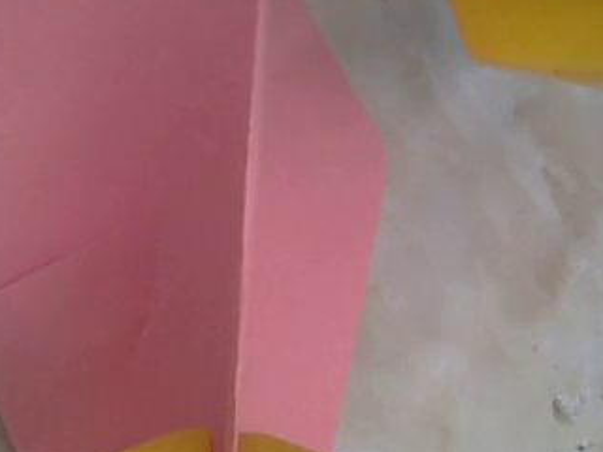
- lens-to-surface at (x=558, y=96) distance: 21cm.
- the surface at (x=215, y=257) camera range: 14cm.
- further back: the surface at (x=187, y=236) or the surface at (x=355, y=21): The surface at (x=355, y=21).
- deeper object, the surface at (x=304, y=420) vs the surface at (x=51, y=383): The surface at (x=304, y=420).
